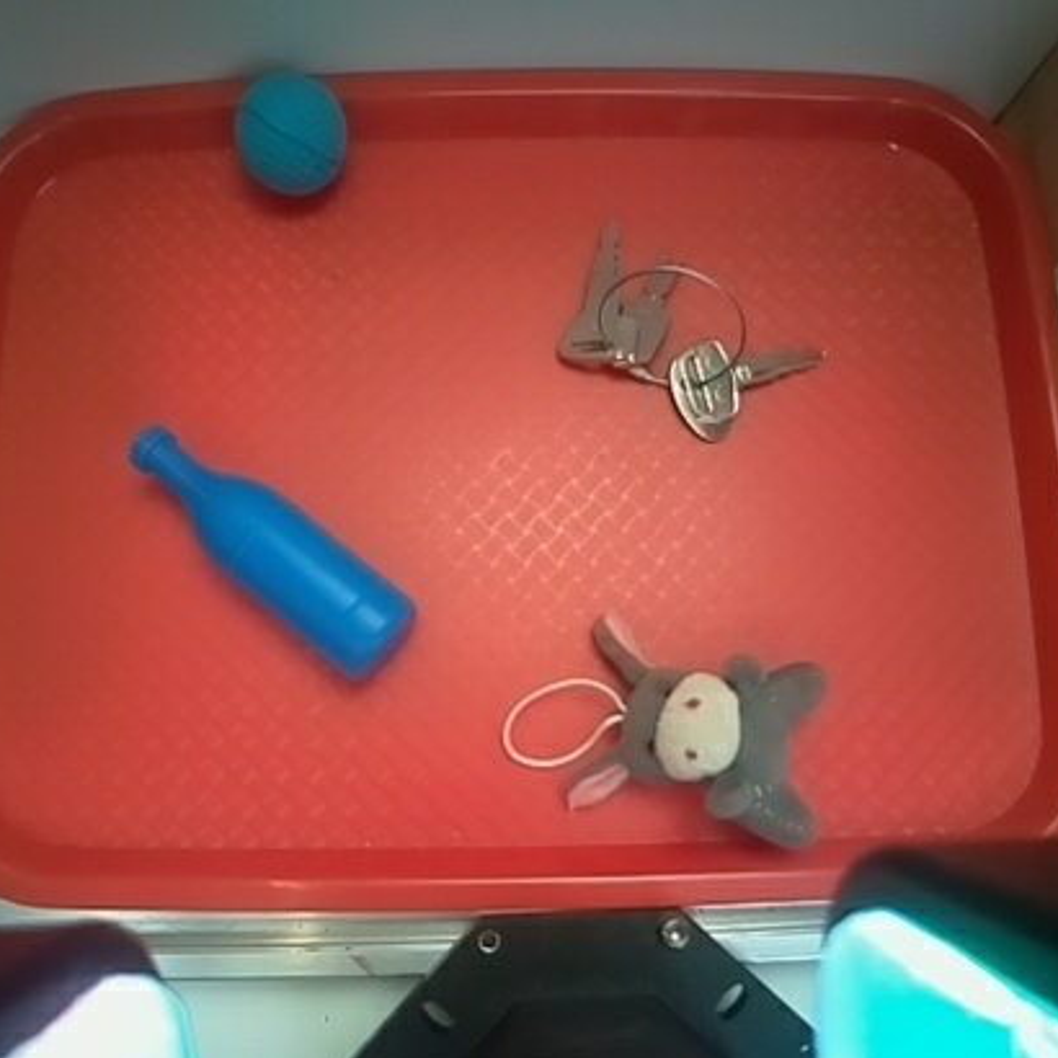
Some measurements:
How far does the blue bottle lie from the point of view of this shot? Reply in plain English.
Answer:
26.5 cm or so.
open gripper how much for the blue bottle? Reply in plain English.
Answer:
Somewhere near 3.0 cm.
